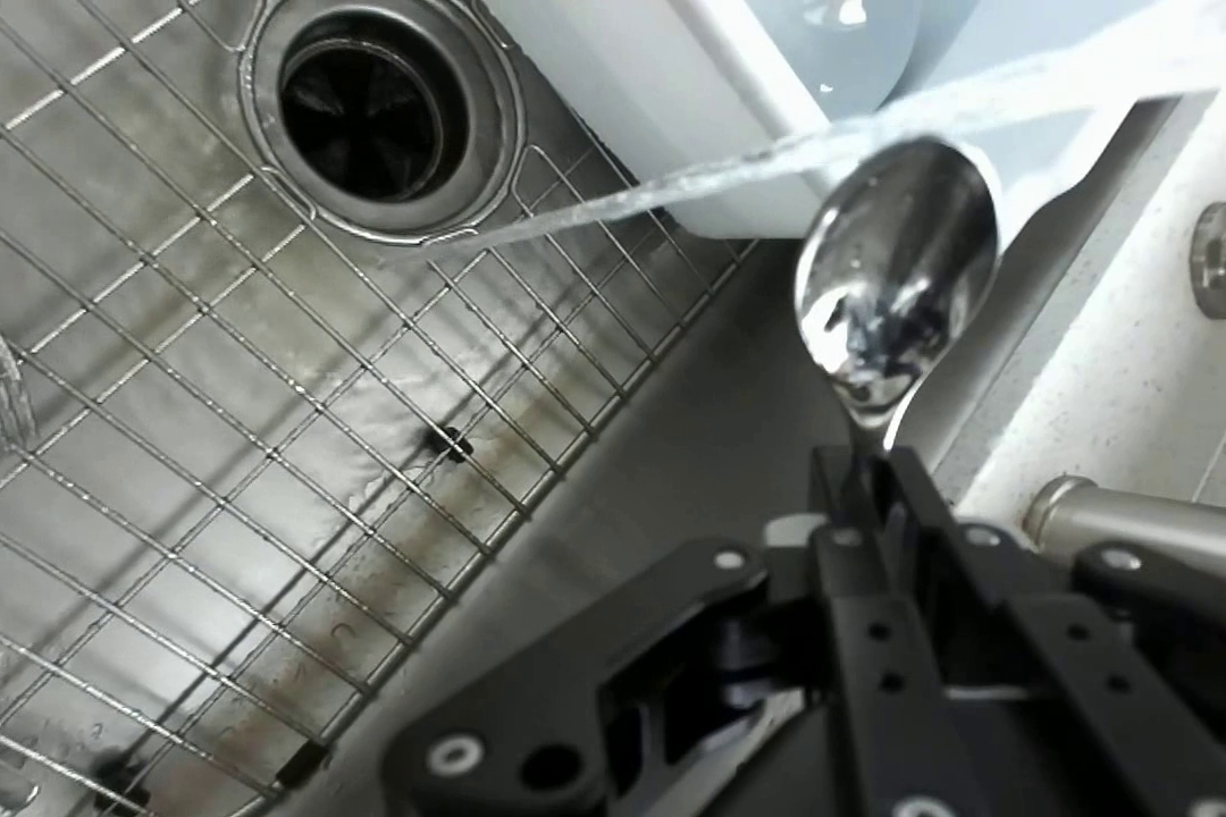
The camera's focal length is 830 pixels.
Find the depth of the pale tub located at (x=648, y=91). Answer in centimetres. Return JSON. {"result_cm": 33.0}
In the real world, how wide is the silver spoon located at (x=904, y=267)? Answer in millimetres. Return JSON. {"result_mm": 48}
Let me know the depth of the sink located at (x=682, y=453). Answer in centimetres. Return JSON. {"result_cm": 41.5}
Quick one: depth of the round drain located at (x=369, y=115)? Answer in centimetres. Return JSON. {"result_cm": 40.2}
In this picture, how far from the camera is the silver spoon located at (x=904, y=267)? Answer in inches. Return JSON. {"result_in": 6.4}
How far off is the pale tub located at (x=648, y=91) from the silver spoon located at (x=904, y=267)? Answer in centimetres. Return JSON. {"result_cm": 20.4}
